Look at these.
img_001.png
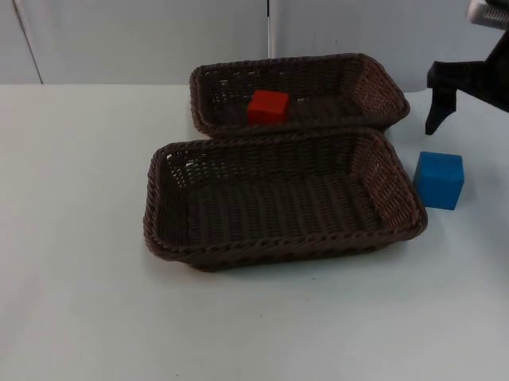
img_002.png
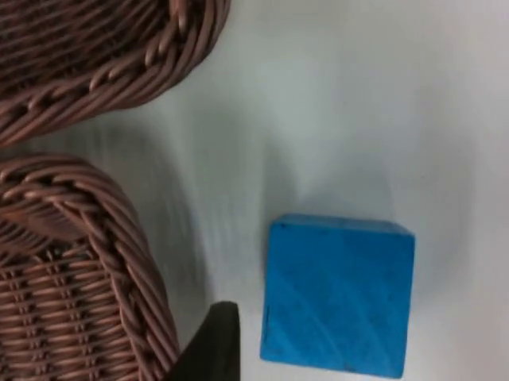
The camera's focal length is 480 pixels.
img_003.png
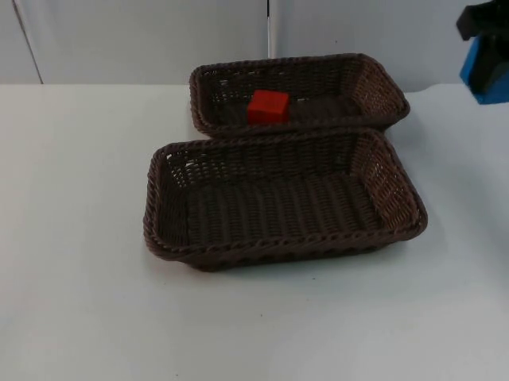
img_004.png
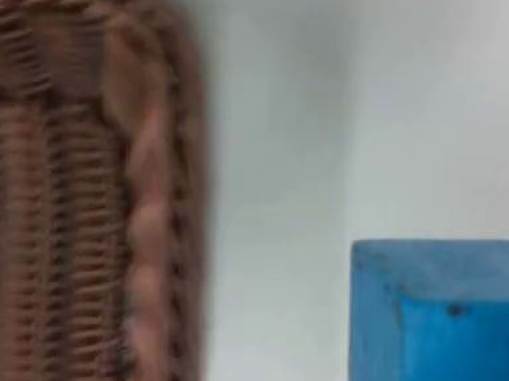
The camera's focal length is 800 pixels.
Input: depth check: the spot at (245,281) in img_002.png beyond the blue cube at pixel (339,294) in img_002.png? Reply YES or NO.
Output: YES
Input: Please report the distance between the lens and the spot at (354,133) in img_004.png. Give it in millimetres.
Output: 305
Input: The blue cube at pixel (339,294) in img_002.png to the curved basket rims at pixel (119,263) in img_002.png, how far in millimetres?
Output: 75
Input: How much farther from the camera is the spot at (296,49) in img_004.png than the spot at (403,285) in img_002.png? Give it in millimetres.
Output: 147
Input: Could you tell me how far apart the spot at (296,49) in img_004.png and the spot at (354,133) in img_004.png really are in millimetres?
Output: 39
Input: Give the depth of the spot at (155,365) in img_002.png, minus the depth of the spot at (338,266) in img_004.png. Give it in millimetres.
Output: -137
